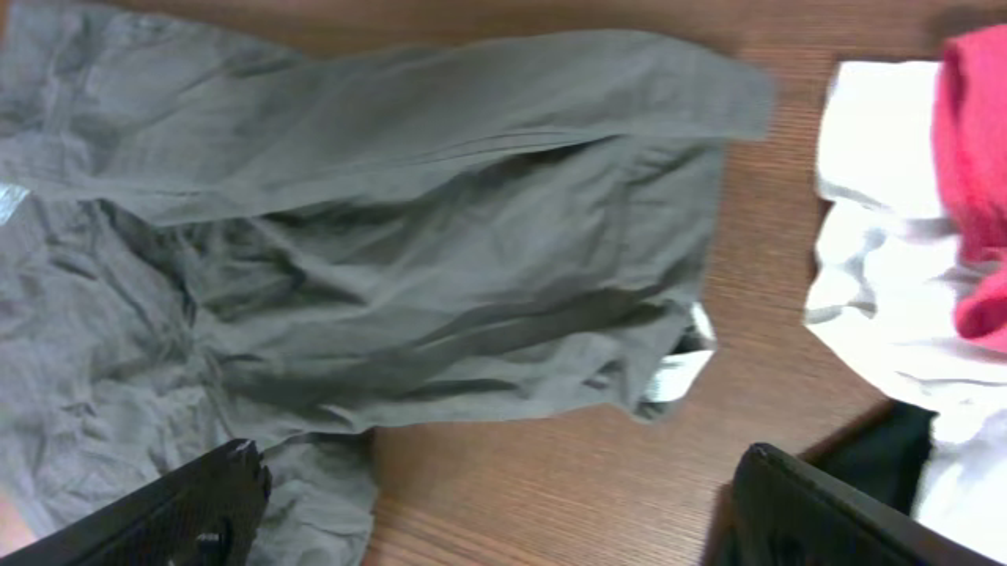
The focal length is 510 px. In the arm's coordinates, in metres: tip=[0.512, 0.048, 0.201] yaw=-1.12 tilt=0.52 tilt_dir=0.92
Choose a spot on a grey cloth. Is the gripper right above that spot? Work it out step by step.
Grey cloth: pixel (334, 249)
Spot straight below the gripper: (587, 359)
Gap right in the image ≈ -0.165 m
Gap up in the image ≈ 0.063 m
Image right, in the arm's axes = (cos(yaw), sin(yaw)) = (cos(-1.12), sin(-1.12)) = (0.436, -0.900)
Image up, in the arm's axes = (-sin(yaw), cos(yaw)) = (0.900, 0.436)
Move = gap right · image right + gap up · image up = -0.165 · (0.436, -0.900) + 0.063 · (0.900, 0.436) = (-0.015, 0.176) m
New position = tip + move = (0.512, 0.048) + (-0.015, 0.176) = (0.497, 0.224) m
Distance to move = √((-0.015)² + 0.176²) = 0.177 m
Lined up (within 0.02 m)? 0.177 ≥ 0.02, so no
